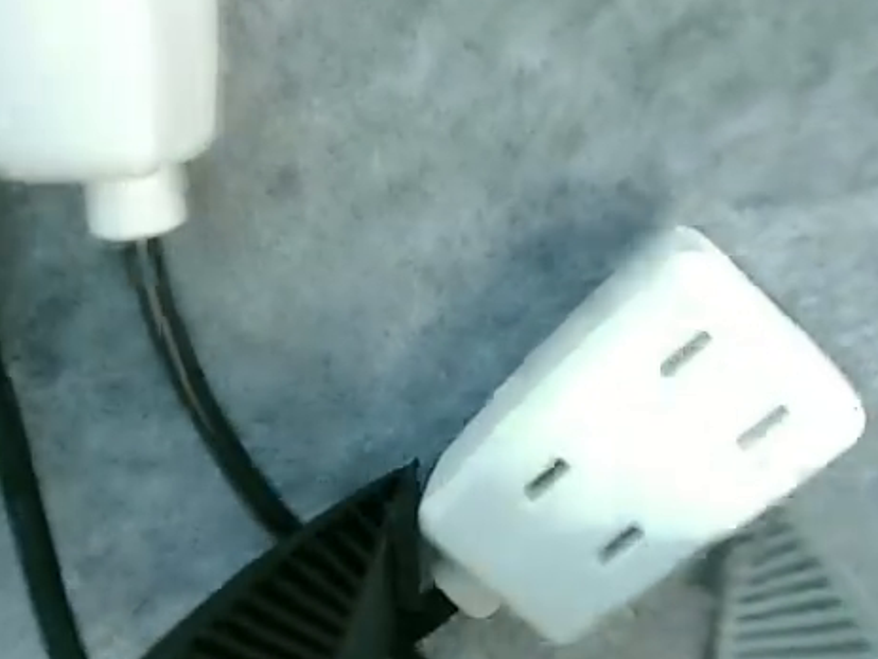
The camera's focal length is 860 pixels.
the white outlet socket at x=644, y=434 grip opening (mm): 30
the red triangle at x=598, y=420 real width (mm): Not in frame.
